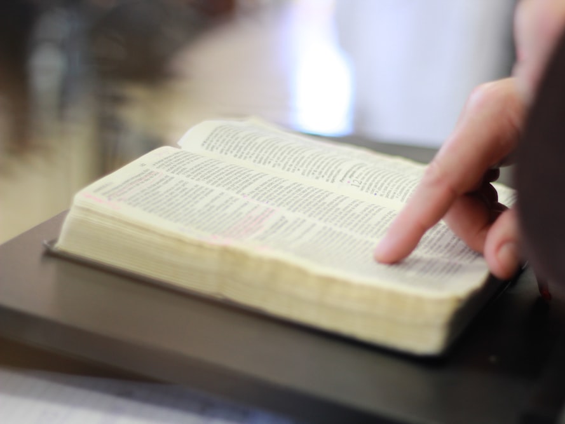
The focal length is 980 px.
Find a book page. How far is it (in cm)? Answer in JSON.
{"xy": [276, 220], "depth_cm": 41.0}
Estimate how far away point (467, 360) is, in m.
0.364
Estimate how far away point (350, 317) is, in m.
0.365
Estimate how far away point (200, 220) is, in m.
0.403
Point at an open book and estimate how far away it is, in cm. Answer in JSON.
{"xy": [281, 234], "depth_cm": 39.8}
